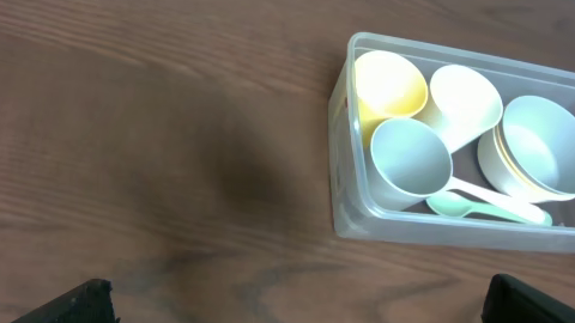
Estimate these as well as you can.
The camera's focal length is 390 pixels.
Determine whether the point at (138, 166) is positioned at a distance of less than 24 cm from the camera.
no
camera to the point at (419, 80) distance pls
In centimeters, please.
about 37.4 cm
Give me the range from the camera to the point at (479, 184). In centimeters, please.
about 44.3 cm
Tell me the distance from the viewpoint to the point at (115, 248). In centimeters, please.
about 32.5 cm
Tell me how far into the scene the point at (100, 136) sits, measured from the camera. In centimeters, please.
about 36.6 cm
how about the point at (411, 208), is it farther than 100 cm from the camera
no
